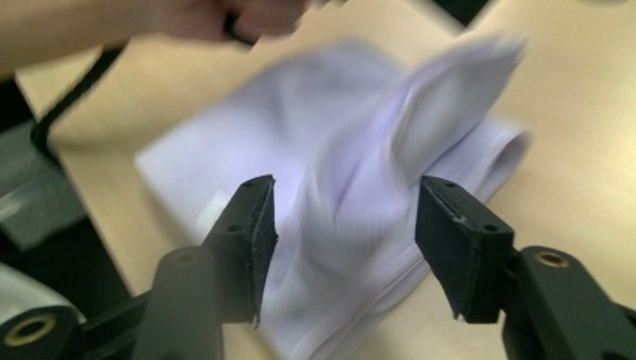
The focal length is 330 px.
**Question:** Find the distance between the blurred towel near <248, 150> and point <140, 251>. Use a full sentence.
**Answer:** The 3D distance between the blurred towel near <248, 150> and point <140, 251> comes to 90 mm.

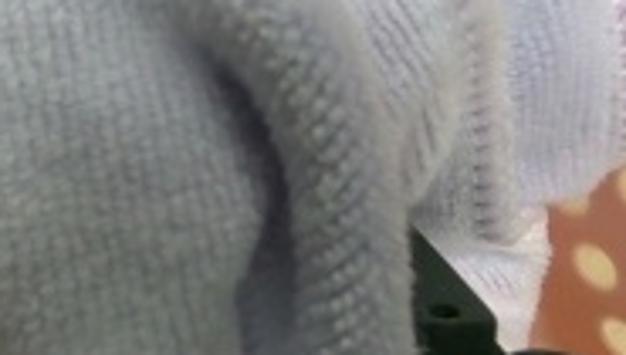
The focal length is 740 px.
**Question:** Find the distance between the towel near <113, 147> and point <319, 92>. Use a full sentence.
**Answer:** The 3D distance between the towel near <113, 147> and point <319, 92> comes to 18 mm.

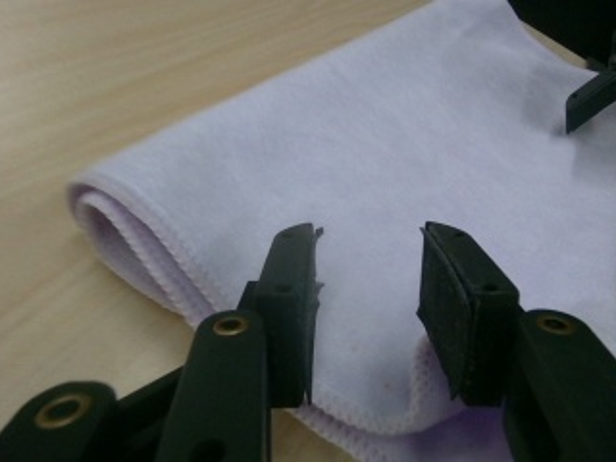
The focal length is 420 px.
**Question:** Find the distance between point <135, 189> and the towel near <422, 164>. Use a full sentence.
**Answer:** The 3D distance between point <135, 189> and the towel near <422, 164> comes to 144 mm.

